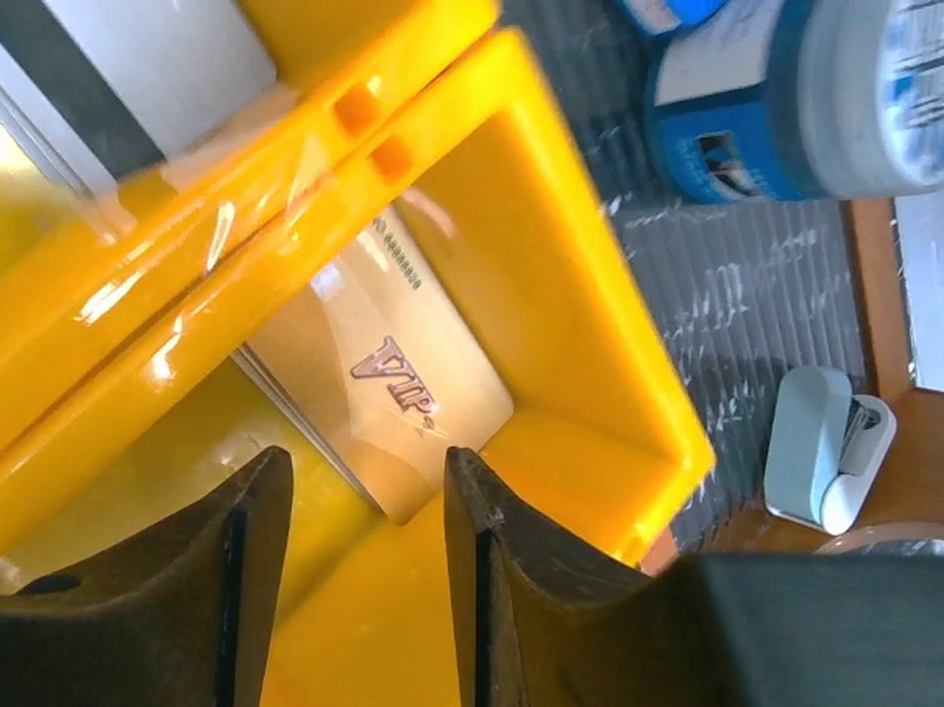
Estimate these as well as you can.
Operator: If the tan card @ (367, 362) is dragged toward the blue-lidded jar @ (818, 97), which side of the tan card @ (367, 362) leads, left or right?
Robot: Right
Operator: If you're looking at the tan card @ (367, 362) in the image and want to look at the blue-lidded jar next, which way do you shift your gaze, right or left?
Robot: Right
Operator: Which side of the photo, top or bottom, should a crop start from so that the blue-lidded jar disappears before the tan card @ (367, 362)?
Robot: Top
